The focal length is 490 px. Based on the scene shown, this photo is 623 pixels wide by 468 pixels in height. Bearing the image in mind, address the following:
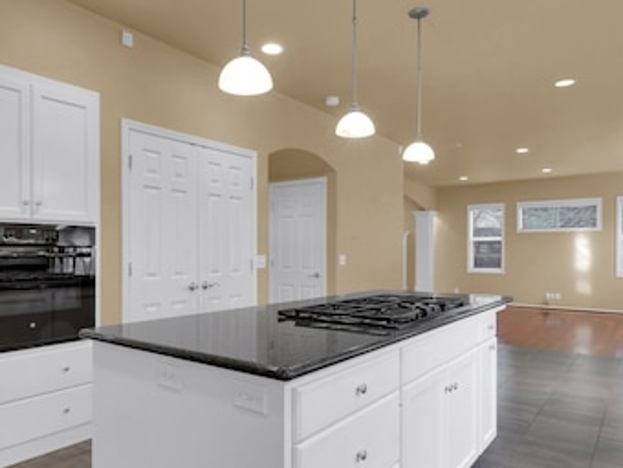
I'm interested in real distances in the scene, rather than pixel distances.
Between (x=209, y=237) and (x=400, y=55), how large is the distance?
2.14 metres

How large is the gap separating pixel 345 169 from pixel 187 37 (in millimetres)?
2536

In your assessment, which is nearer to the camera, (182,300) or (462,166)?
(182,300)

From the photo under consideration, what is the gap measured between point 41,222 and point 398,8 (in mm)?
2603

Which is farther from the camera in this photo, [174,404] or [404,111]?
[404,111]

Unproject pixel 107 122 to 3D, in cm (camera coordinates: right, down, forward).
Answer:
(-139, -76, 332)

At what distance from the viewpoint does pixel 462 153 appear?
769 centimetres

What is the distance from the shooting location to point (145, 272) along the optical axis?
3499mm

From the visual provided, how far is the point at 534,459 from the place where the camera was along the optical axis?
2.84m

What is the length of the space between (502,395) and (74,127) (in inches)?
152

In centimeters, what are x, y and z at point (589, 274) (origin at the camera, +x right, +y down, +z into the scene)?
(555, 82, 977)

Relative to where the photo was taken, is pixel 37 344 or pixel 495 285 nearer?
pixel 37 344

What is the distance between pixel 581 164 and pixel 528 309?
3.14m

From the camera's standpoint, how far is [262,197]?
4.52 metres

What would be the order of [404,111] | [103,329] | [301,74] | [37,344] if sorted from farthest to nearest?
[404,111]
[301,74]
[37,344]
[103,329]

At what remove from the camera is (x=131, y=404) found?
5.47 ft

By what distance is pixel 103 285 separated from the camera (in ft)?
10.7

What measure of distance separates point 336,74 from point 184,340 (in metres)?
3.33

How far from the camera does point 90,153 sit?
317 cm

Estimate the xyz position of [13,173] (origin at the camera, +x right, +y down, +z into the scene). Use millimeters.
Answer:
(-1703, -343, 2779)

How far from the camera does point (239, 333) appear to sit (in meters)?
1.79

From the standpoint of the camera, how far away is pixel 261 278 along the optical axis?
447 centimetres

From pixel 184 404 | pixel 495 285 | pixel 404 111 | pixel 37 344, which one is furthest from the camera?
pixel 495 285
